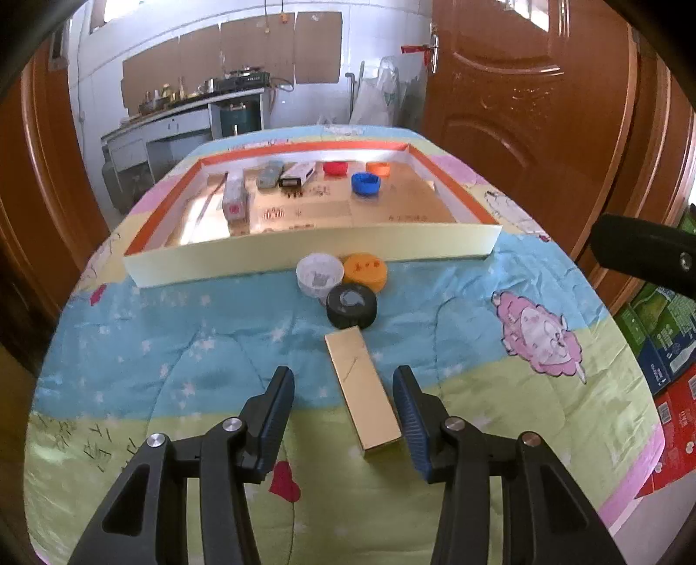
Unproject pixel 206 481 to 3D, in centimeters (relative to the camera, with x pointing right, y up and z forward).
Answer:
(-3.6, -4.6, 5.1)

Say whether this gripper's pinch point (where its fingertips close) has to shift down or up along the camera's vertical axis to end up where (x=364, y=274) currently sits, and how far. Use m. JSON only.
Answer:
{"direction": "up", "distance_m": 0.053}

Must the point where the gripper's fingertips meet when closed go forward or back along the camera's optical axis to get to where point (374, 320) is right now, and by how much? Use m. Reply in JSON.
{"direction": "forward", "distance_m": 0.027}

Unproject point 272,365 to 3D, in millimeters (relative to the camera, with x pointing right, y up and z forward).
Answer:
(-39, -33, 137)

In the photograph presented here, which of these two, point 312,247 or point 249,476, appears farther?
point 312,247

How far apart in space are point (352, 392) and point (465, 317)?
0.094 m

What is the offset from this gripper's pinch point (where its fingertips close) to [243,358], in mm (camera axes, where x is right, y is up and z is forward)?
(-56, 5, 8)

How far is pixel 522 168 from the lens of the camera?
0.500 m

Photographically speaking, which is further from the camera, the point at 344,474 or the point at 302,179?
the point at 302,179

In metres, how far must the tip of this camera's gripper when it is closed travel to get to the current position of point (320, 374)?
0.013

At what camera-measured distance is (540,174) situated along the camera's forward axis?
448 mm

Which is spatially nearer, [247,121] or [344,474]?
[344,474]

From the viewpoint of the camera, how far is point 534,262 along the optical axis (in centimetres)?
20.9

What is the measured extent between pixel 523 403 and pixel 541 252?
0.600 ft

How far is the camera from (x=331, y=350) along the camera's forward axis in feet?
0.413

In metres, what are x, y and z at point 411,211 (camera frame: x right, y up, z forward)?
(0.063, 0.090, 0.242)

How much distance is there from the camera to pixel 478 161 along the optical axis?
661 millimetres

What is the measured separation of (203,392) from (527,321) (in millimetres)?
212

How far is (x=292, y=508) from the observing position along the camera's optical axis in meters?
0.089

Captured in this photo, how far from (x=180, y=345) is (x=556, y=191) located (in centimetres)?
69.2

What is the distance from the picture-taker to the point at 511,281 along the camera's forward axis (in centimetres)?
18.7

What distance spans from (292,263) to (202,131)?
6.256 feet

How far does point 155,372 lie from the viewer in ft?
0.414

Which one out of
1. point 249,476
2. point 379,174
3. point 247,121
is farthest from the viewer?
point 247,121

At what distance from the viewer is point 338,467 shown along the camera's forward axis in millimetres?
103

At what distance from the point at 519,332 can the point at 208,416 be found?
19.5cm

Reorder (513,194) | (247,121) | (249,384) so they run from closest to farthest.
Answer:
1. (249,384)
2. (513,194)
3. (247,121)
